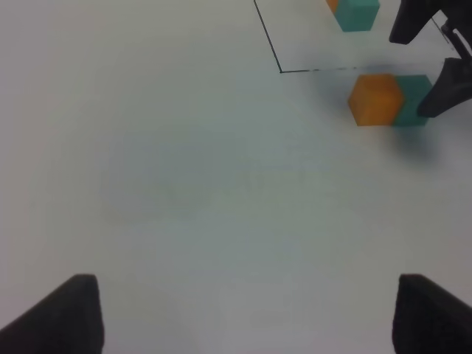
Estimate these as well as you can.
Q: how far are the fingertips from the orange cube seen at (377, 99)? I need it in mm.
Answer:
Around 388 mm to the orange cube seen at (377, 99).
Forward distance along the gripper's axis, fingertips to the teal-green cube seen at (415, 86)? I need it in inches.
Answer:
14.8 in in the pointing direction.
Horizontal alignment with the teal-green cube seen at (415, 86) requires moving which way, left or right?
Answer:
Easy: right.
